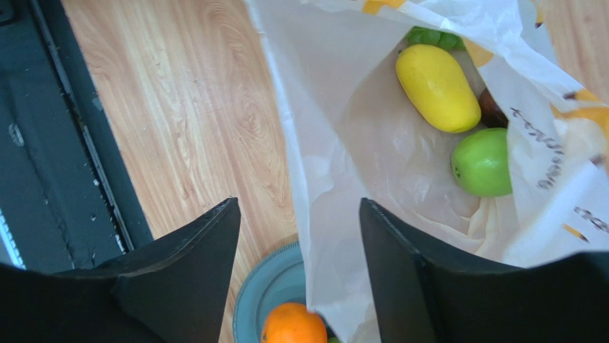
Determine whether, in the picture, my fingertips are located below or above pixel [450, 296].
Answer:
above
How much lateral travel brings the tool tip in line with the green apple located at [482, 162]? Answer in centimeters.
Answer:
right 19.7
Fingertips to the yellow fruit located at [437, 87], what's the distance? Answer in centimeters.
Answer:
26.4
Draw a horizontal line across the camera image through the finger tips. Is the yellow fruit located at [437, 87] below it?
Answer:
no
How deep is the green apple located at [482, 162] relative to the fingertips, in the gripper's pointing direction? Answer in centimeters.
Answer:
13.5
